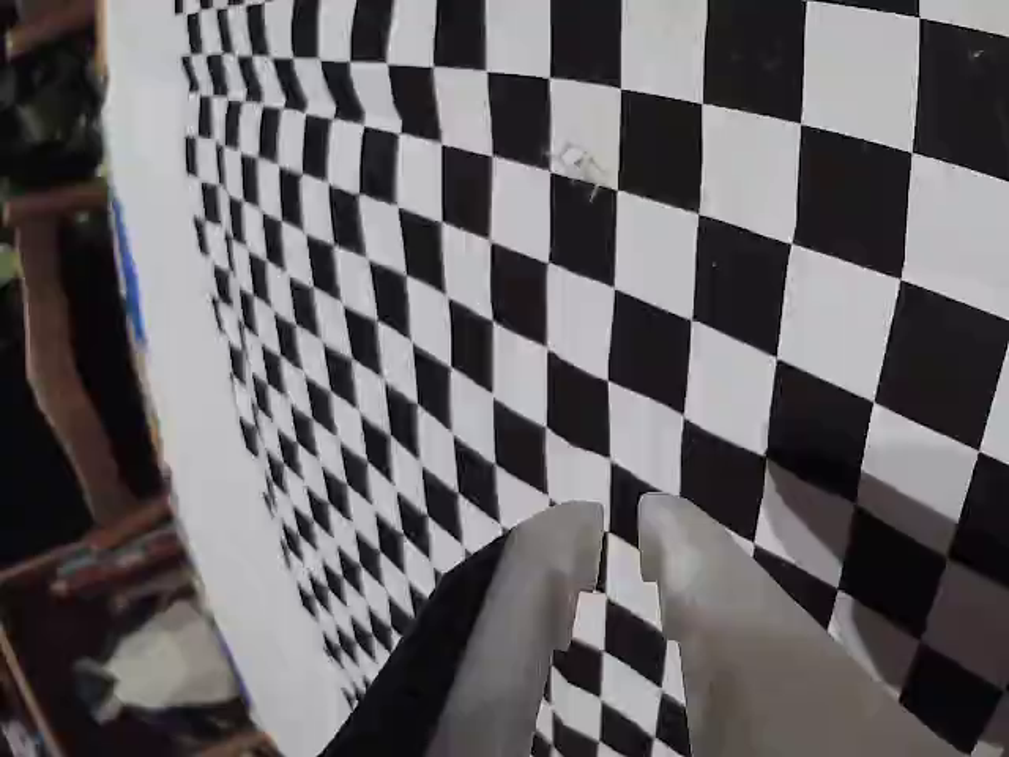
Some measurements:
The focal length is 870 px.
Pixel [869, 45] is 0.0 centimeters above the tabletop.
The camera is 11.3 centimeters above the tabletop.
